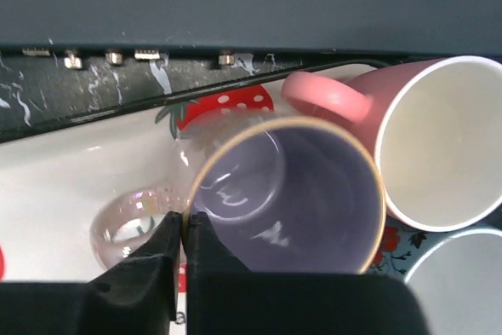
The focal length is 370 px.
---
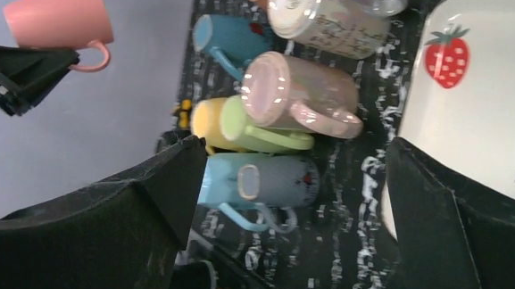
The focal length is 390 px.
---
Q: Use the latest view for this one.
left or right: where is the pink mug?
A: Left
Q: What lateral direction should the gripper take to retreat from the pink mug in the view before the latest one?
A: Left
